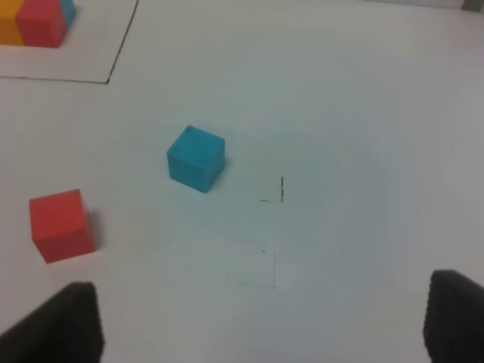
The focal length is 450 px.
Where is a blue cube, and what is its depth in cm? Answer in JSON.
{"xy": [195, 158], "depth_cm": 41.6}
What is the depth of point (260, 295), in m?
0.38
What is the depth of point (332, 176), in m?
0.46
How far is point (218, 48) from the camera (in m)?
0.58
